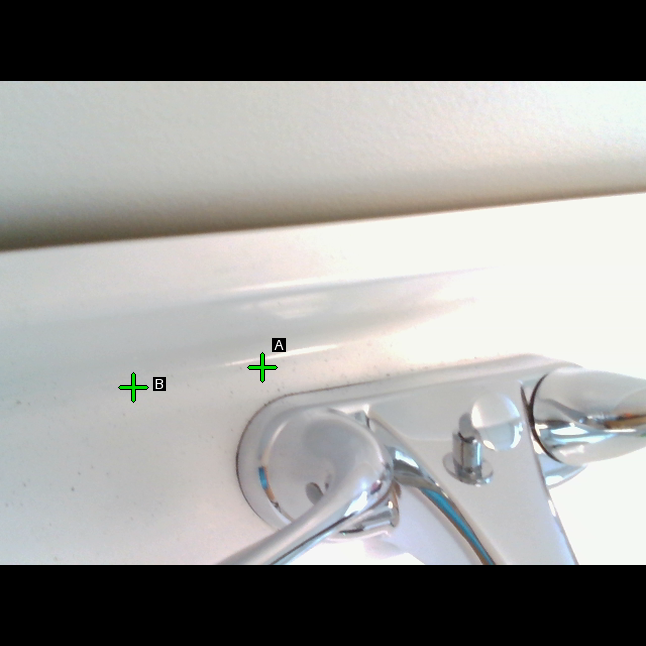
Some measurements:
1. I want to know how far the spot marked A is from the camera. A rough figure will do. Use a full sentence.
The range from the camera to the spot marked A is 27 centimetres.
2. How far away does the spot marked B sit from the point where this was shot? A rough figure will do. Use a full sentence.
From the lens, the spot marked B is about 25 centimetres away.
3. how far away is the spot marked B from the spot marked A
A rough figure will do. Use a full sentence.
Measured in 3D, the distance from the spot marked A to the spot marked B is 5 centimetres.
